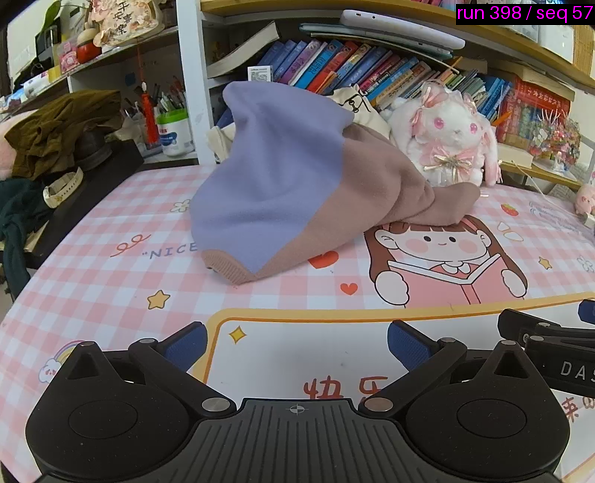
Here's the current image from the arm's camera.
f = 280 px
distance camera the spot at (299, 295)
25.8cm
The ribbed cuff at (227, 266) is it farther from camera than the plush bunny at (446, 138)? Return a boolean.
False
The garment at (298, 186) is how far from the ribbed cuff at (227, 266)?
11.6cm
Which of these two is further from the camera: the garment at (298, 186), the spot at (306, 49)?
The spot at (306, 49)
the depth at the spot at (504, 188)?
44.1cm
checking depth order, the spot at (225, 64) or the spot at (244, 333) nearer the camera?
The spot at (244, 333)
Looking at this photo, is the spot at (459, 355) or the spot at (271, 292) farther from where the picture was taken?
The spot at (271, 292)
